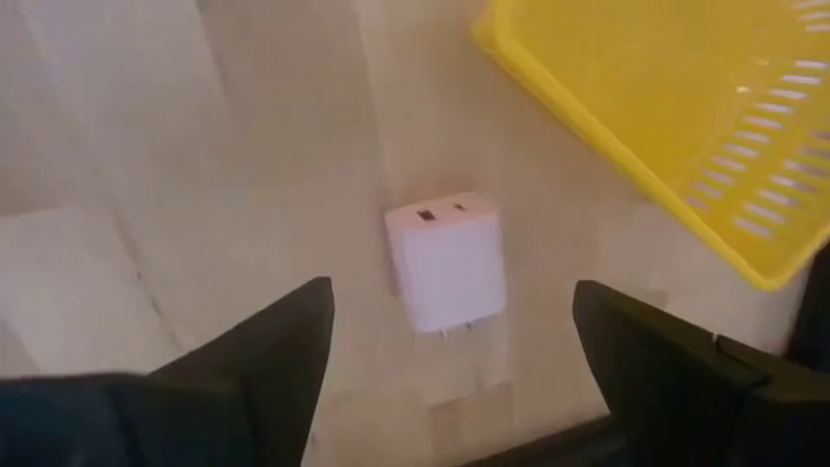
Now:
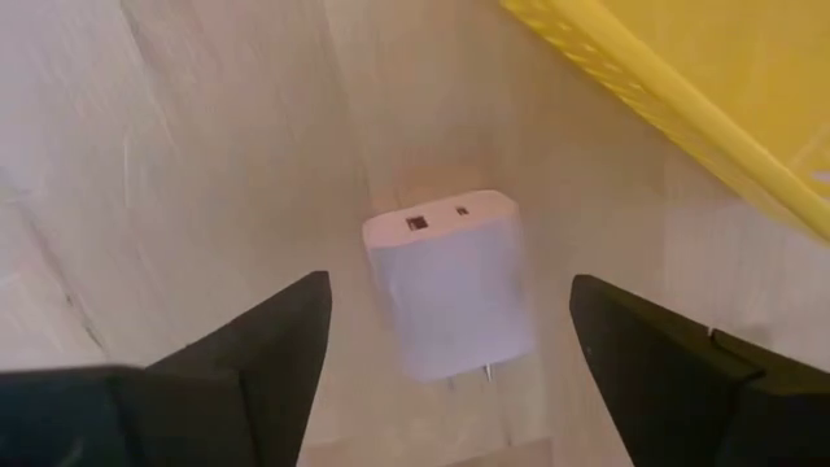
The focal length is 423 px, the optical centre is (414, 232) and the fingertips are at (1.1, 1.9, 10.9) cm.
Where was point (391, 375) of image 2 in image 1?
[395, 332]
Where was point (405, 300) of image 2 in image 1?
[419, 272]
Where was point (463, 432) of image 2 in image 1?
[447, 378]
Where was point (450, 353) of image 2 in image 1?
[450, 310]
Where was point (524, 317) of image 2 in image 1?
[499, 283]
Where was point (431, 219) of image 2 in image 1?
[436, 213]
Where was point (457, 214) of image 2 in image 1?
[456, 209]
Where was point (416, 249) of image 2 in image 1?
[430, 235]
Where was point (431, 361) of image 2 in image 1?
[432, 316]
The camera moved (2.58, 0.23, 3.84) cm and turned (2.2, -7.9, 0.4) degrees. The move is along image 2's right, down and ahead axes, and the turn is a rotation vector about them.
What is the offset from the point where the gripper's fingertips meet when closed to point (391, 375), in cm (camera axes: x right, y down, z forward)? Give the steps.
Match in image 1: (395, 332)
Lens distortion: small
Without the rotation = (395, 332) rotated by (-2.2, 7.9, -0.4) degrees = (454, 350)
Shift in x = 454 - 391 = 63 px
Pixels from centre = 454 - 414 = 40 px
Depth = (focal length * move right - pixels from centre * move ahead) / shift = (423 * 2.58 - 40 * 3.84) / 63 = (1091.34 - 153.6) / 63 = 937.74 / 63 = 14.9 cm
Right of the camera = (x - centre x) * depth / focal length = (391 - 414) * 14.9 / 423 = -0.8 cm
Down from the camera = (y - centre y) * depth / focal length = (375 - 232) * 14.9 / 423 = 5.0 cm
From the fingertips = (right, down, depth) - fingertips = (-0.8, 5.0, 14.9) - (1.1, 1.9, 10.9) = (-1.9, 3.1, 4.0) cm
Is that point where the fingertips would close? no
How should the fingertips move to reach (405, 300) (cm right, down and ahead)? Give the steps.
Match in image 1: (419, 272)
Lens distortion: small
Without the rotation = (419, 272) rotated by (-2.2, 7.9, -0.4) degrees = (478, 289)
Shift in x = 478 - 405 = 73 px
Pixels from centre = 478 - 414 = 64 px
Depth = (focal length * move right - pixels from centre * move ahead) / shift = (423 * 2.58 - 64 * 3.84) / 73 = (1091.34 - 245.76) / 73 = 845.58 / 73 = 11.6 cm
Right of the camera = (x - centre x) * depth / focal length = (405 - 414) * 11.6 / 423 = -0.2 cm
Down from the camera = (y - centre y) * depth / focal length = (300 - 232) * 11.6 / 423 = 1.9 cm
From the fingertips = (right, down, depth) - fingertips = (-0.2, 1.9, 11.6) - (1.1, 1.9, 10.9) = (-1.3, 0.0, 0.7) cm
Is that point where the fingertips would close? maybe
